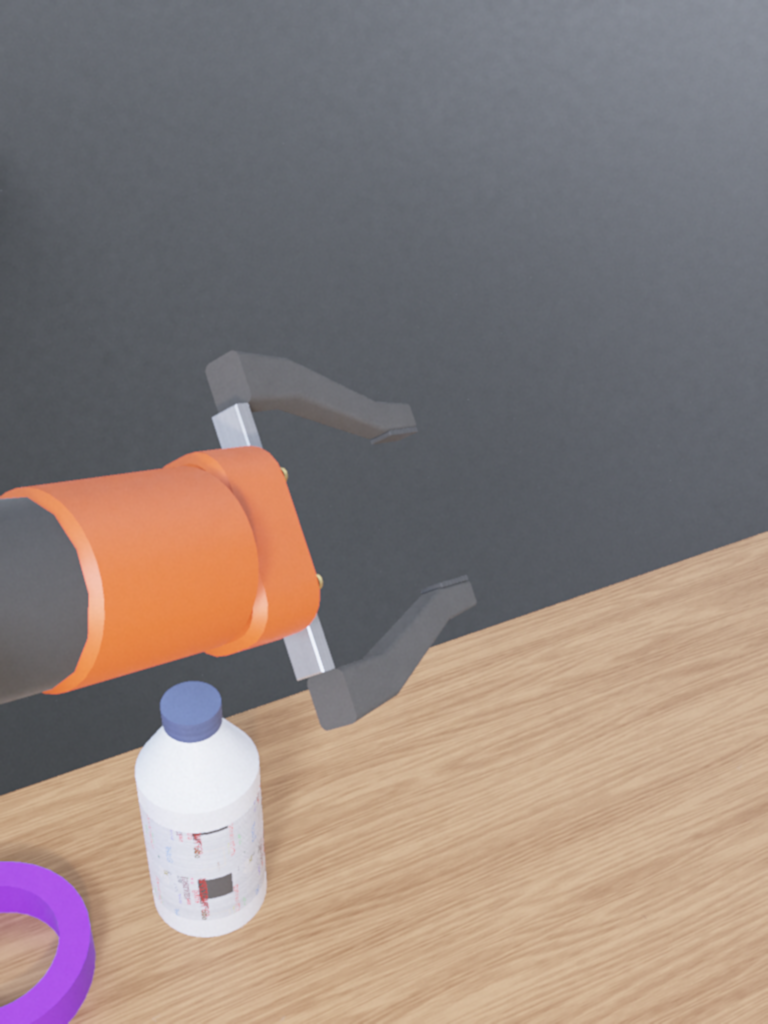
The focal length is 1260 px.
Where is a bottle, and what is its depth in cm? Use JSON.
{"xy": [202, 815], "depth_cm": 63.3}
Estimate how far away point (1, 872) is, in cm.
69.7
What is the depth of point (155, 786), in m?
0.635
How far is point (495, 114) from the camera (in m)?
3.488
